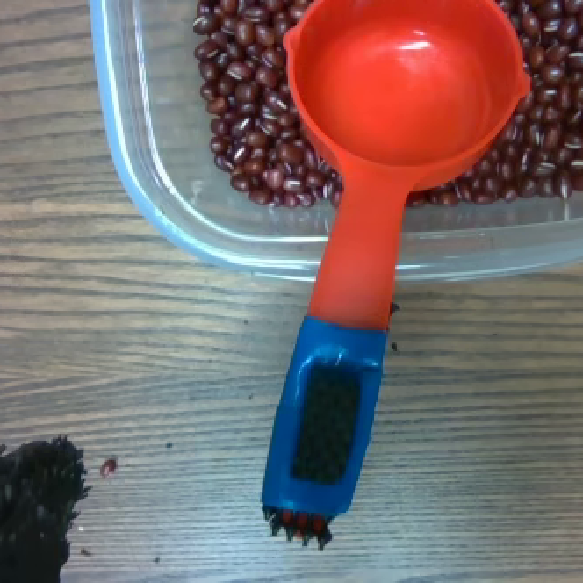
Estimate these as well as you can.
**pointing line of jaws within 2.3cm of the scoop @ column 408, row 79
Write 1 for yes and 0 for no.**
0

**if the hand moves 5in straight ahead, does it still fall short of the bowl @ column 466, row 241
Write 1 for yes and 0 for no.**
0

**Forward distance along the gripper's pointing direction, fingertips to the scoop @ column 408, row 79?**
Around 11cm forward.

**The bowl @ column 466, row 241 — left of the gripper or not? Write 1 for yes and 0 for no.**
0

